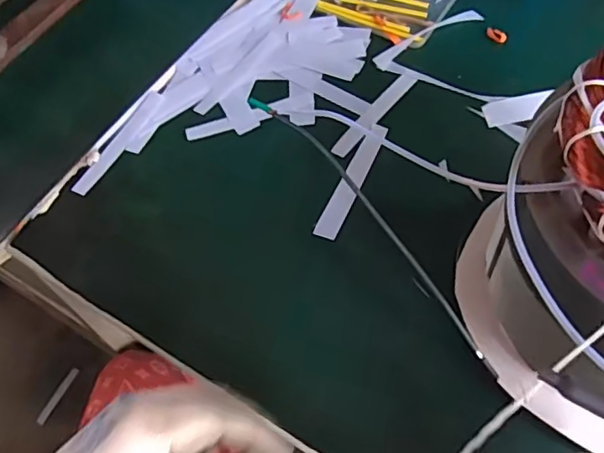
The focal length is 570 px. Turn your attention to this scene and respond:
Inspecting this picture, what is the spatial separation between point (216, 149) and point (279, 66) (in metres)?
0.10

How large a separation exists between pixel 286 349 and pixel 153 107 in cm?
24.2

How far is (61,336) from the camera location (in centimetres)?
129.8

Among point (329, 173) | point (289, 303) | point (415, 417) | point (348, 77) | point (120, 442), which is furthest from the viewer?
point (348, 77)

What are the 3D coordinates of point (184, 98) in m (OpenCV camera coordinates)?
(-0.103, -0.112, 0.492)

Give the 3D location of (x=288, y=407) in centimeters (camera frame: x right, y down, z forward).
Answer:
(-0.8, 10.6, 35.7)

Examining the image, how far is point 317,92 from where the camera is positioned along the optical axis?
48.5 centimetres

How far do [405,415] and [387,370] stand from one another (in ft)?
0.09

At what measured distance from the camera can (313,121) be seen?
1.527 ft

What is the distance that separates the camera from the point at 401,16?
1.709 feet

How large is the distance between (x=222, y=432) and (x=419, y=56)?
35.2 cm

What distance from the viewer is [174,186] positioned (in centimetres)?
44.6

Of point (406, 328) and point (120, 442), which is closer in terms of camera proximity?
point (120, 442)

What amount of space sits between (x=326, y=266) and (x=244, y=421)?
0.420 ft

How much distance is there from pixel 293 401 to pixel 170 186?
18.9 cm

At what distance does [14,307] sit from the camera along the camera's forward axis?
130.8 centimetres

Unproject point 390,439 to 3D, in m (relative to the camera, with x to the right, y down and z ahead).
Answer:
(0.051, 0.120, 0.344)

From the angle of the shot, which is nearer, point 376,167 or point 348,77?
point 376,167

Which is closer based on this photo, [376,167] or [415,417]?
[415,417]

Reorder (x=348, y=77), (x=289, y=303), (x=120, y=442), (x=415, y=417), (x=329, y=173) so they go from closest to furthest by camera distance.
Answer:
(x=120, y=442) → (x=415, y=417) → (x=289, y=303) → (x=329, y=173) → (x=348, y=77)

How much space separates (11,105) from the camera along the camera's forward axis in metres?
0.52

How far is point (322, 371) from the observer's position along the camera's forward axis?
0.37m

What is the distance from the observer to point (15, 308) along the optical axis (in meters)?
1.31
